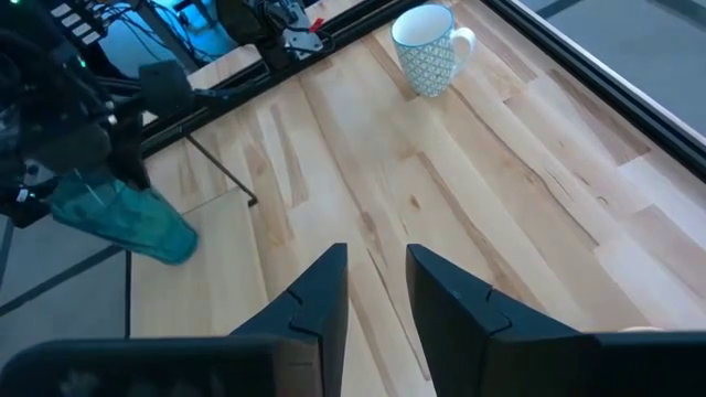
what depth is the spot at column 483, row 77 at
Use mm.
545 millimeters
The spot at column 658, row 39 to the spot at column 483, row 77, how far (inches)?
58.5 inches
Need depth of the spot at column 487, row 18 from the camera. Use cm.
60.2 centimeters
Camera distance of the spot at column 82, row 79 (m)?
0.295 meters
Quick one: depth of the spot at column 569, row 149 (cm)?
44.8 centimeters
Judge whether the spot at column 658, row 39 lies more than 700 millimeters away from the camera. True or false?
True
